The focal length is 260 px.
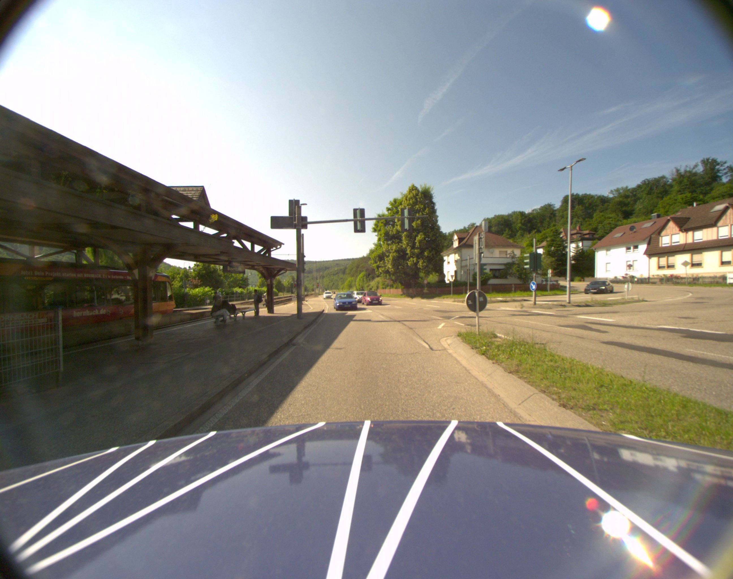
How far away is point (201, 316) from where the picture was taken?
19916 millimetres

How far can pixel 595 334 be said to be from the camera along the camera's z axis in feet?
25.5

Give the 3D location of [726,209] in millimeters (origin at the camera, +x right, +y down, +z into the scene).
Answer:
(43720, -10034, 31374)

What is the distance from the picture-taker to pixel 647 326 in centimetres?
876

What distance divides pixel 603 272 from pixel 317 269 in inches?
2587

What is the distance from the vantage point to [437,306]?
2100 cm

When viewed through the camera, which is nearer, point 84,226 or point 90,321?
point 84,226

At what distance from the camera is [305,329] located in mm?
10857

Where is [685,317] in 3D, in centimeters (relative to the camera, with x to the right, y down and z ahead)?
(1275, 100, 1031)

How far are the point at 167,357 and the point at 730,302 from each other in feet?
90.3

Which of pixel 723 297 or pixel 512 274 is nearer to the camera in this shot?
pixel 723 297

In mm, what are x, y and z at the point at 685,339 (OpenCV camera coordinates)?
(8350, 1222, 6759)

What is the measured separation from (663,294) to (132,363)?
1381 inches

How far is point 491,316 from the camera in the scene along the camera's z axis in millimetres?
13290

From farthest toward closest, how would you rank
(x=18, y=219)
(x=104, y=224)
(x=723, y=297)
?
(x=723, y=297) → (x=104, y=224) → (x=18, y=219)

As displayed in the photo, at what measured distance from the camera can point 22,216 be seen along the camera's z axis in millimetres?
3849

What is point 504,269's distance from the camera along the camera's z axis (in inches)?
1393

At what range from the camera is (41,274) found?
1164cm

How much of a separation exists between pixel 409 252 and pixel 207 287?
3324 centimetres

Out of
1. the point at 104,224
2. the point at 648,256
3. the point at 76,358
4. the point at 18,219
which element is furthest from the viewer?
the point at 648,256

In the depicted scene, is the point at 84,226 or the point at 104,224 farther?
the point at 104,224

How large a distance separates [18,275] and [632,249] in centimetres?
6630

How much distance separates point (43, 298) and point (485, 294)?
37.2m
